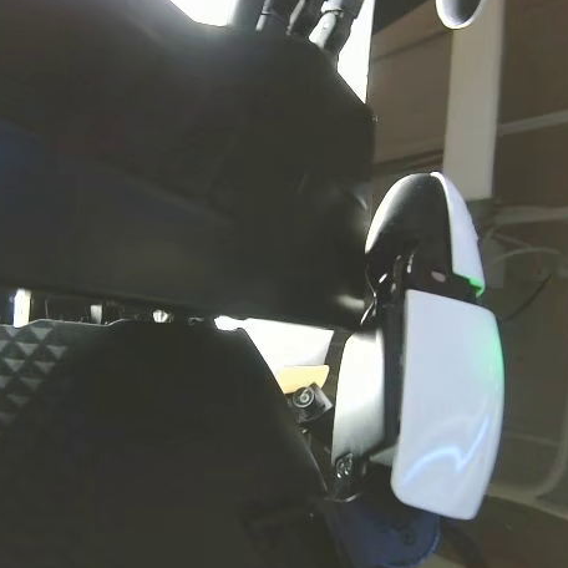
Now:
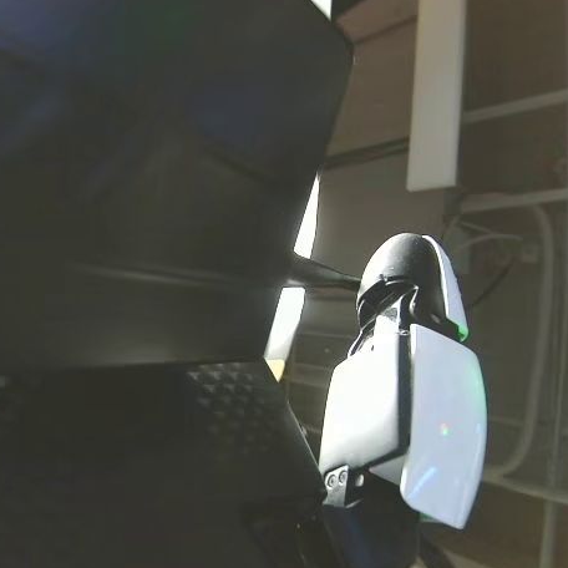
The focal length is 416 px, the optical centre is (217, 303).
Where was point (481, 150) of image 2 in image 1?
[518, 162]
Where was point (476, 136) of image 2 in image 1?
[513, 148]
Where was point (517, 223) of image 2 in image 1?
[555, 237]
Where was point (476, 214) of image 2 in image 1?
[512, 228]
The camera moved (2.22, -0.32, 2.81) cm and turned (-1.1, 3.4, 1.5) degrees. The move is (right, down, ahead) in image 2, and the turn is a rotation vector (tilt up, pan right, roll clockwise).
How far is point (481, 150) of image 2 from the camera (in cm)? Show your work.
Match in image 1: (518, 162)
Lens distortion: too large to triangulate
Depth ≈ 201.9 cm
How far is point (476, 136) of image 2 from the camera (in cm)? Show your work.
Match in image 1: (513, 148)
Lens distortion: too large to triangulate
Depth ≈ 202.7 cm
